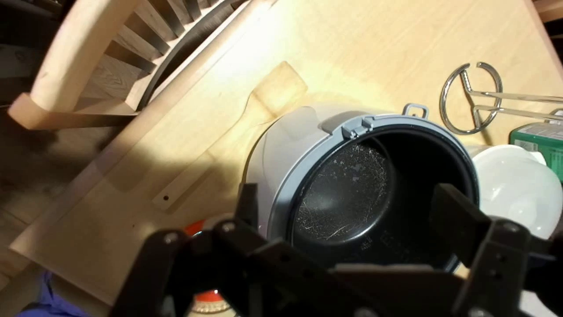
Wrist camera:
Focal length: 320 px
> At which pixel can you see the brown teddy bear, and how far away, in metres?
Can't see any brown teddy bear.
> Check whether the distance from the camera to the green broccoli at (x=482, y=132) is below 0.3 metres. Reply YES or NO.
Green broccoli not visible.
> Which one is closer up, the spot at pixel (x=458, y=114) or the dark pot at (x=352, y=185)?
The dark pot at (x=352, y=185).
